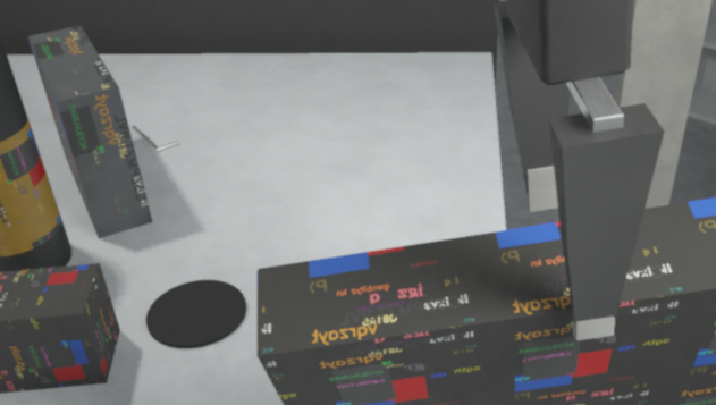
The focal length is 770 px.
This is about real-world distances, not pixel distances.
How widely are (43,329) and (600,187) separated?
1.567 feet

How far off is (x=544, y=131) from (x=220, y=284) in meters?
0.419

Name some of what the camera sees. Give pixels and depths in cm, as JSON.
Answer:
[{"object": "box", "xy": [26, 330], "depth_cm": 61.3}, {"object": "coaster", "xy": [196, 314], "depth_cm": 71.2}]

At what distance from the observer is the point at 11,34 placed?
1314mm

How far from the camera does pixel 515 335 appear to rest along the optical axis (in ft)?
1.231

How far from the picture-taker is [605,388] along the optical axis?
430 mm

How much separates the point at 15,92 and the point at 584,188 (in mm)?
573

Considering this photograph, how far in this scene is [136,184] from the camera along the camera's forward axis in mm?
821

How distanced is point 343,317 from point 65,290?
1.132ft

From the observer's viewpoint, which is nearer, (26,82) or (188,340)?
(188,340)

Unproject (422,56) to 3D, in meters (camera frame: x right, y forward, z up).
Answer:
(0.100, 1.198, 0.225)

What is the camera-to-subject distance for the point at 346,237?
80.8 centimetres

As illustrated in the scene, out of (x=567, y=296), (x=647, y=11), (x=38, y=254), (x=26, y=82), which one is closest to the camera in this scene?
(x=567, y=296)

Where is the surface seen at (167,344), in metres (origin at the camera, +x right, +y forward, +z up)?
(-0.169, 0.683, -0.126)

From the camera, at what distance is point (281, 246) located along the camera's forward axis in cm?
80.1

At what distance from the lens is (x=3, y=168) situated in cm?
70.4

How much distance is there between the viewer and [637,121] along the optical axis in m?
0.289

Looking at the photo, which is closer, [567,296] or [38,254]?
[567,296]
